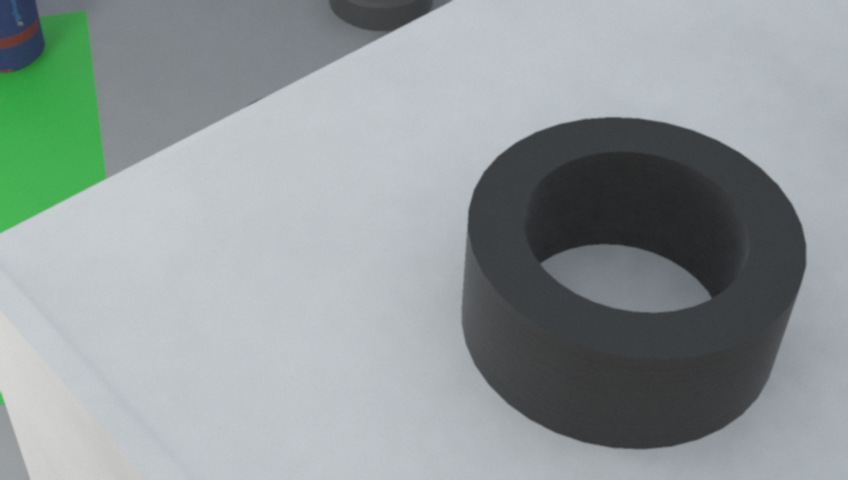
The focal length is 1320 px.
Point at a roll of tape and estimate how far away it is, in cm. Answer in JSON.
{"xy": [607, 350], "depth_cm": 40.9}
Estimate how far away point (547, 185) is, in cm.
46.9
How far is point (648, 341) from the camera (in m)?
0.41
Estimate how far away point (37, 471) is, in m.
0.57
